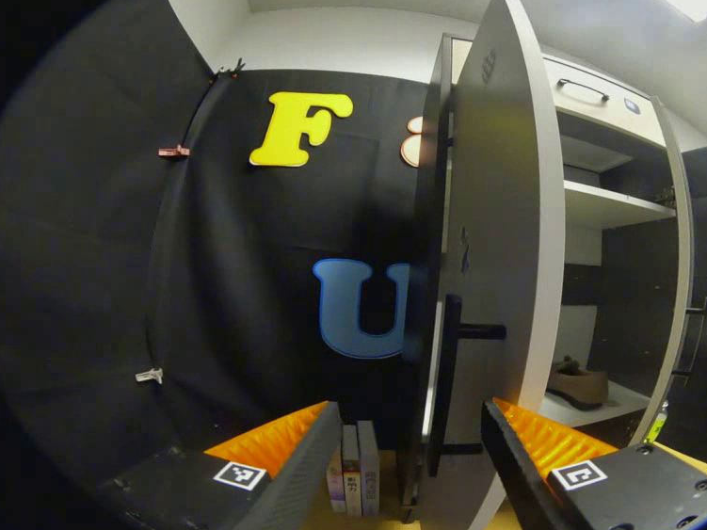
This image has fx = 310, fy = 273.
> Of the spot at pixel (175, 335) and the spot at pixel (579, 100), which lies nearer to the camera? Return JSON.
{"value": "spot at pixel (579, 100)"}
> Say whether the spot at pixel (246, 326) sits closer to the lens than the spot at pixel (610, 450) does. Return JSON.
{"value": false}
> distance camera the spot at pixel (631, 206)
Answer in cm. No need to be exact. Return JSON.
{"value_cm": 37}
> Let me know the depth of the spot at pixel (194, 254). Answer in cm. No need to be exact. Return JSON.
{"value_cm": 80}
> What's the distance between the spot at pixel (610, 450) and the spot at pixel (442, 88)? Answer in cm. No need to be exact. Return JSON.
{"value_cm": 53}
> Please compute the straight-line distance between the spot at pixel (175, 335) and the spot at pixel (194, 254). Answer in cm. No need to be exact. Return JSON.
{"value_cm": 29}
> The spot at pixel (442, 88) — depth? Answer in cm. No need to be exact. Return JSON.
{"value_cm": 39}
